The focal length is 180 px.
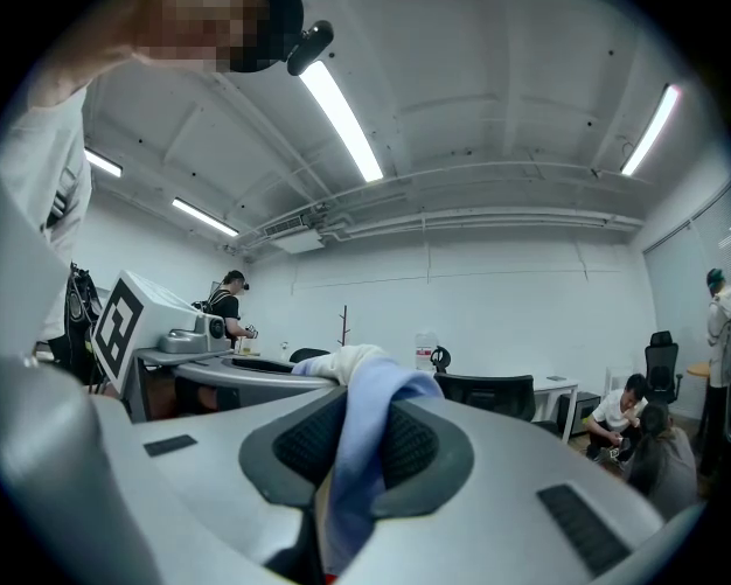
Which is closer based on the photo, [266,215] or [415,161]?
[415,161]

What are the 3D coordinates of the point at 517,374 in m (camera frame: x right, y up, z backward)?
(1.883, -0.987, -1.639)

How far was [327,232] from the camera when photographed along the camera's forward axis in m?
2.679

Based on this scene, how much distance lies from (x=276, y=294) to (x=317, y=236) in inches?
66.29

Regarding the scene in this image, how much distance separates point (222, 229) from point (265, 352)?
246.6cm

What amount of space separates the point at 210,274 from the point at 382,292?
3788mm

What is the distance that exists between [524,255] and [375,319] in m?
2.357

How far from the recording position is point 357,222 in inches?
110.25

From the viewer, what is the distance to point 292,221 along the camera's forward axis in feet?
8.318

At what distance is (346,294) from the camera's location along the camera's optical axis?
287.5 cm

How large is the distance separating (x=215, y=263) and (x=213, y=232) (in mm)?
692

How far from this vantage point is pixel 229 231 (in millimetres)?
2463

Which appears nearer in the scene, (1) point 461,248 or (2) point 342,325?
(1) point 461,248

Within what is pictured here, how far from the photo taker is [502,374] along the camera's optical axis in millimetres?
1723

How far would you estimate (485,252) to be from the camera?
2187 millimetres

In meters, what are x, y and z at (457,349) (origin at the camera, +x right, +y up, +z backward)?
(1.171, -0.722, -2.032)

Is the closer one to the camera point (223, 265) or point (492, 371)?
point (492, 371)

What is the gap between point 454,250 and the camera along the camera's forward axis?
2367 millimetres

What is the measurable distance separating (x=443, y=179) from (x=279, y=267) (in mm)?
3606

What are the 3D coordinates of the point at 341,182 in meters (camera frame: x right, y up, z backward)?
(-0.369, 1.721, -2.499)

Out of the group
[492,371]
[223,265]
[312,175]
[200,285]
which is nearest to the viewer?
[492,371]

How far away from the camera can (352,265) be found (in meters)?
2.984

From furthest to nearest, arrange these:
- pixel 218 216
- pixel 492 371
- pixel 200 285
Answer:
pixel 200 285 > pixel 218 216 > pixel 492 371
